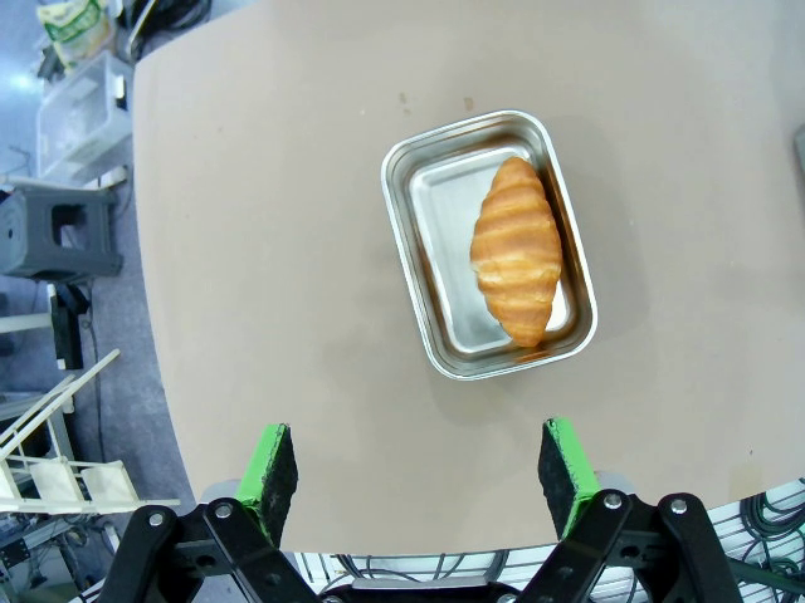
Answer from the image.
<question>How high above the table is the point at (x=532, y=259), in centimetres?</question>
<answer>Approx. 4.9 cm.</answer>
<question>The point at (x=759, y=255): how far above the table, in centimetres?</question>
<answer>Approx. 0.0 cm.</answer>
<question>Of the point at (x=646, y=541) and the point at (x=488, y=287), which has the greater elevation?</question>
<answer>The point at (x=646, y=541).</answer>
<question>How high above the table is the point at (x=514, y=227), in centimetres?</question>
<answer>Approx. 4.3 cm.</answer>
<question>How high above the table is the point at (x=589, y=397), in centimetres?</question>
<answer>Approx. 0.0 cm.</answer>
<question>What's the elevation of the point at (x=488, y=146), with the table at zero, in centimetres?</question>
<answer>Approx. 1.6 cm.</answer>
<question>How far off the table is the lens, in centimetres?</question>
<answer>Approx. 38.2 cm.</answer>
